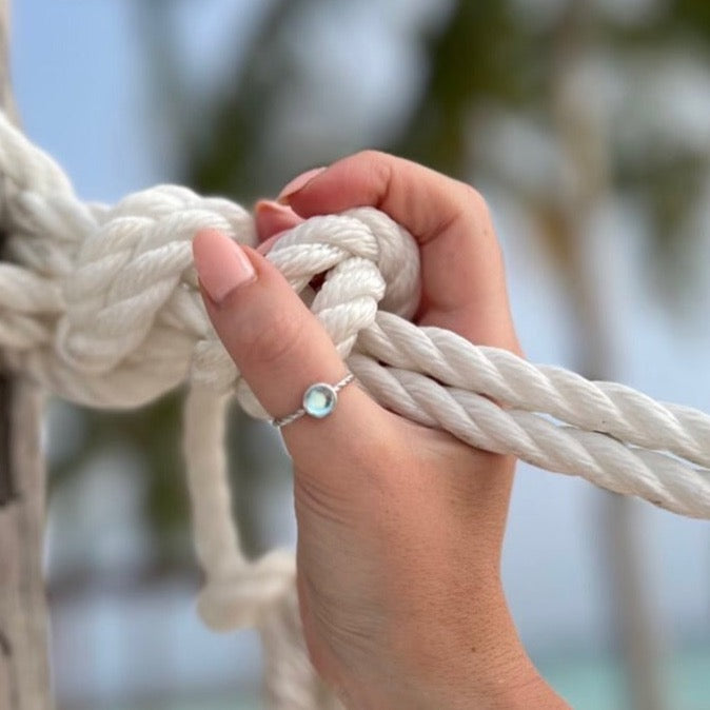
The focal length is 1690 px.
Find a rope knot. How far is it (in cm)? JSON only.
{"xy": [339, 279], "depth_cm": 39.7}
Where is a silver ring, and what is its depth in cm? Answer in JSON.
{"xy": [316, 401], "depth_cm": 36.3}
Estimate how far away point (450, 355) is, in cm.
39.2
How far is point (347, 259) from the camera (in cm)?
40.3
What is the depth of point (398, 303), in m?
0.420
